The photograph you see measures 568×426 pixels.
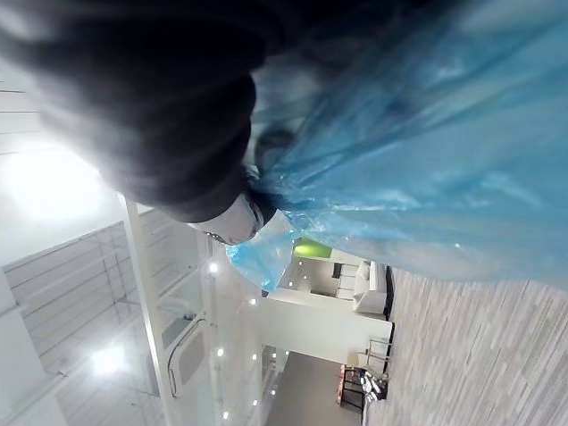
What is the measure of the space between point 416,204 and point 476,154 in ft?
0.075

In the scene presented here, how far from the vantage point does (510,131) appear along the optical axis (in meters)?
0.084

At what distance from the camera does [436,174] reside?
0.289ft

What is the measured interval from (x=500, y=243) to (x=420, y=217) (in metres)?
0.084

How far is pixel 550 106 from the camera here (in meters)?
0.081

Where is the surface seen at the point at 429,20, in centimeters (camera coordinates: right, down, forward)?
(3.7, -4.9, 7.2)

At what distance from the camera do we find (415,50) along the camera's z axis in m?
0.077

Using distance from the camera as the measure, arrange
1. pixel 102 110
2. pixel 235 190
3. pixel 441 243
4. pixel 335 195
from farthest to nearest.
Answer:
pixel 441 243, pixel 335 195, pixel 235 190, pixel 102 110

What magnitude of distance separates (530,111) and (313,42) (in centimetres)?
6.9

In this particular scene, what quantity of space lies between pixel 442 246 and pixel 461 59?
0.094 meters

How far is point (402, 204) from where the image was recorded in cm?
9.3

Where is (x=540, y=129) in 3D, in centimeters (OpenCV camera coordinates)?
(7.7, -2.5, 8.3)

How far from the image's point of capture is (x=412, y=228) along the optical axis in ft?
0.339

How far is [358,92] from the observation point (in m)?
0.079

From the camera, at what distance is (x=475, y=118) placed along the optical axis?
0.278 ft

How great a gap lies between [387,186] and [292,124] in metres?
0.037

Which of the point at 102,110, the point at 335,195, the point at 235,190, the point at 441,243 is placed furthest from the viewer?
the point at 441,243

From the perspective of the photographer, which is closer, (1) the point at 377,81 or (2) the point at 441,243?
(1) the point at 377,81

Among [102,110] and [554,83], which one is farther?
[554,83]

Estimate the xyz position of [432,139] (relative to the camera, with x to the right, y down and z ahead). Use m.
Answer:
(0.046, -0.022, 0.085)

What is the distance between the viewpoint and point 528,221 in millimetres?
95

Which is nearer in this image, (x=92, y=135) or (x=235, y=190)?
(x=92, y=135)
